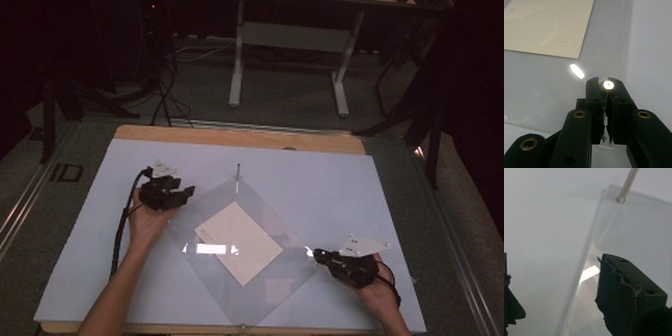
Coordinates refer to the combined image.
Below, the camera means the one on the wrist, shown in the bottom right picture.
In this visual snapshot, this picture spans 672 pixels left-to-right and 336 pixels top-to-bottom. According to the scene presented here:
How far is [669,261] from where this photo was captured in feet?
0.679

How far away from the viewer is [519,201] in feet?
0.691

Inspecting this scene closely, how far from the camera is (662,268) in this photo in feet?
0.660

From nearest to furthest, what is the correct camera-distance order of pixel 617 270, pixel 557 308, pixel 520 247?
pixel 617 270 < pixel 557 308 < pixel 520 247

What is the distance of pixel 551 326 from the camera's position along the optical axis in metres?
0.146

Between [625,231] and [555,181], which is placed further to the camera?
[555,181]

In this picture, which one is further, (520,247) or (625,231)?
(625,231)

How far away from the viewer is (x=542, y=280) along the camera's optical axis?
6.51 inches

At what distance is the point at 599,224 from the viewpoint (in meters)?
0.215

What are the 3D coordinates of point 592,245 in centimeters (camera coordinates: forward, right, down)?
(19.8, 0.2, -0.5)

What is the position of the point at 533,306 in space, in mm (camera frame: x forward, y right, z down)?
(151, -36, 36)

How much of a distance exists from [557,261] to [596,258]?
0.031 metres

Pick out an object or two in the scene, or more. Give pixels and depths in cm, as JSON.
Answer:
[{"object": "pin", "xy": [634, 168], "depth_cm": 22.0}]

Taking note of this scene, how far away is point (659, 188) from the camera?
10.65 inches

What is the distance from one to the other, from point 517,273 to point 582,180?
132 mm

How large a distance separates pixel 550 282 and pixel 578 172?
14.0 centimetres

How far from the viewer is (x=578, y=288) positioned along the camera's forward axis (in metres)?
0.169

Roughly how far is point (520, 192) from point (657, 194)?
0.138 meters
